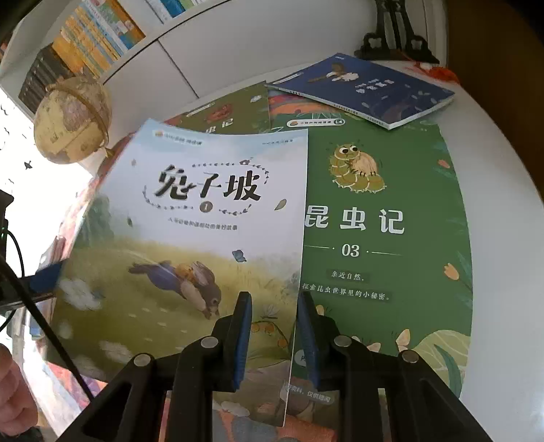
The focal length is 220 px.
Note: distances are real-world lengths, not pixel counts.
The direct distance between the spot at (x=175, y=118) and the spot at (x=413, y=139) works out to 15.4 inches.
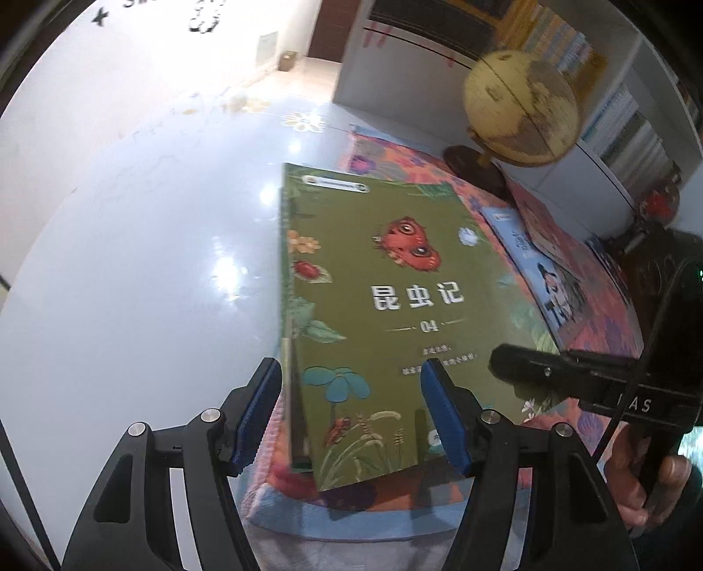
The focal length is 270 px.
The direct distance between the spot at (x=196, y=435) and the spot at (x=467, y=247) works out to 8.5 inches.
